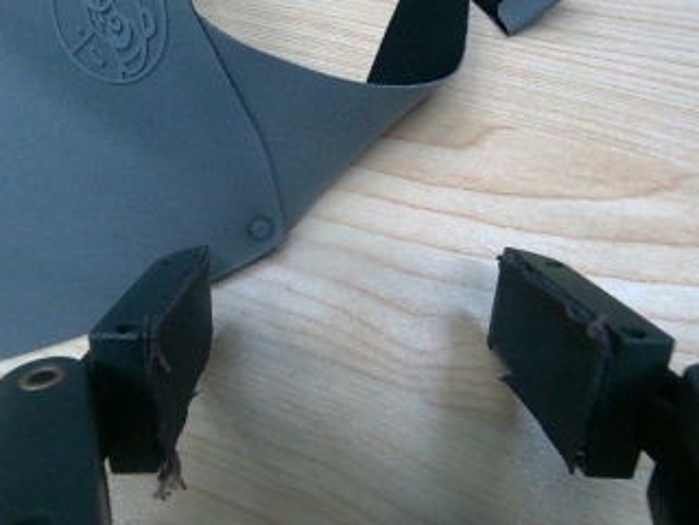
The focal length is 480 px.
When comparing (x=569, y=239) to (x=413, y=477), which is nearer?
(x=413, y=477)

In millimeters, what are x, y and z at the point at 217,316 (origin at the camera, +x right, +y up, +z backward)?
(-31, -13, -109)

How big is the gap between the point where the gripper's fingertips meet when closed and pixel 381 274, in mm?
11

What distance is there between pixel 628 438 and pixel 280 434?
61 mm

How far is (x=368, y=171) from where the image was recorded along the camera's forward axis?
133 mm

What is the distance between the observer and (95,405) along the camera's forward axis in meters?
0.062

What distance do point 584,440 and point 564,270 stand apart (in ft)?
0.095

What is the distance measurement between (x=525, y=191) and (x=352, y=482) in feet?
0.288

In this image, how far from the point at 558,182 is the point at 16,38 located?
0.135 m

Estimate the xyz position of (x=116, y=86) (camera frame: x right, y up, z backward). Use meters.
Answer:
(-0.047, 0.036, -0.092)

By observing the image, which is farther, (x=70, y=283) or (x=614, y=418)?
(x=70, y=283)

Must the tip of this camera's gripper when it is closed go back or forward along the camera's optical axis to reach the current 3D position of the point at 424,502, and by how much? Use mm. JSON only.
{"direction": "back", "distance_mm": 19}

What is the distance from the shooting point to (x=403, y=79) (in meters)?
0.144

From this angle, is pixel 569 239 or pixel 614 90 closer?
pixel 569 239

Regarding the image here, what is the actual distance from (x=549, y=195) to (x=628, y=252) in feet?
0.077

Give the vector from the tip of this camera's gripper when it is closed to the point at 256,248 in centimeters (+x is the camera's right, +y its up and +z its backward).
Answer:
(-2.1, 1.0, 0.0)

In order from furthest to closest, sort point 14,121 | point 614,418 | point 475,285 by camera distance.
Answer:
point 475,285 > point 14,121 > point 614,418

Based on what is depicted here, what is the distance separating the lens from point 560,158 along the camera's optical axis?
5.53 inches

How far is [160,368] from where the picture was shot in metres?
0.066

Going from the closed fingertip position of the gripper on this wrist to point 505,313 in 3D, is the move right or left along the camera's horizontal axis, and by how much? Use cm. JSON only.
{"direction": "right", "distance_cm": 3.0}

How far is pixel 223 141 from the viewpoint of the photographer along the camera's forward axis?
0.100 meters

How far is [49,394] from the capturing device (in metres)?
0.057

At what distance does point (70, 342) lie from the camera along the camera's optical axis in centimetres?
10.3

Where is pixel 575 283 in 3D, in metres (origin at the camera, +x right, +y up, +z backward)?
(0.036, -0.003, -0.080)

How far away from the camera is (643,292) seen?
0.121m

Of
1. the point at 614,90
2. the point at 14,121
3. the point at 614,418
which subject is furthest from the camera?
the point at 614,90

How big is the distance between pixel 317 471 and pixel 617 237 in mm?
95
